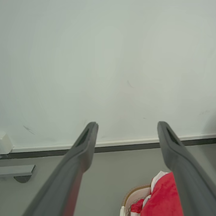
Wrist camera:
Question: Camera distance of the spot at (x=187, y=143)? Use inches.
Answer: 29.5in

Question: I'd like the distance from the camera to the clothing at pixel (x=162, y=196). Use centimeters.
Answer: 40.0cm

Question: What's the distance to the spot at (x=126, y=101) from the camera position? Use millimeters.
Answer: 643mm

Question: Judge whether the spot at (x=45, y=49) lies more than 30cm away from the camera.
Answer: yes

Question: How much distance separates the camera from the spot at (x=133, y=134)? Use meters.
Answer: 0.730m

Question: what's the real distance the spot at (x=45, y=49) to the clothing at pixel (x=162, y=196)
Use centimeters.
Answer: 62.3cm

